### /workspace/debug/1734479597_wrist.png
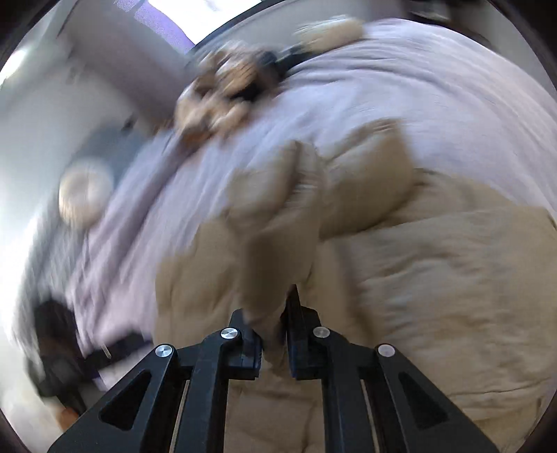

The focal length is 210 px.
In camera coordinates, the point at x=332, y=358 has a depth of 6.2 cm.
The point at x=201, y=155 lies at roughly 55.4 cm from the camera.
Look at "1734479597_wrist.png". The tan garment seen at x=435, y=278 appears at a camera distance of 11.1 cm.
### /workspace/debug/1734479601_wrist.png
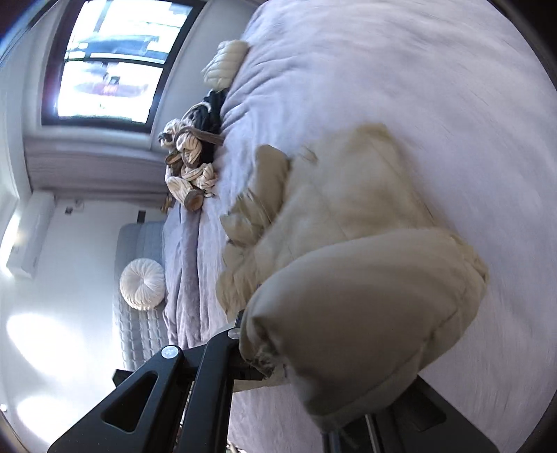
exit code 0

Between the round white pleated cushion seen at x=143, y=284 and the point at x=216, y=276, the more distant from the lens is the round white pleated cushion seen at x=143, y=284.
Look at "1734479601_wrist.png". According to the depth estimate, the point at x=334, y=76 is 28.2 cm from the camera.
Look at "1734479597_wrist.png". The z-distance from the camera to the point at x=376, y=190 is 15.3 cm.
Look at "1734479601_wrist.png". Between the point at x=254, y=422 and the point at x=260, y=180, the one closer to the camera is the point at x=260, y=180.
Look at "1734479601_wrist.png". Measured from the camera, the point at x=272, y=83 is 45.9 cm away.
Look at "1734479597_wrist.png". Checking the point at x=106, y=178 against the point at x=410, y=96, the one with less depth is the point at x=410, y=96.
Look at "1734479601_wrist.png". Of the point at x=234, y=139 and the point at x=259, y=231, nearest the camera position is the point at x=259, y=231.
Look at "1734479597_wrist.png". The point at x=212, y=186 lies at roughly 41.2 cm from the camera.
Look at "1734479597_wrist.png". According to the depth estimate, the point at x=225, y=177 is 40.1 cm from the camera.
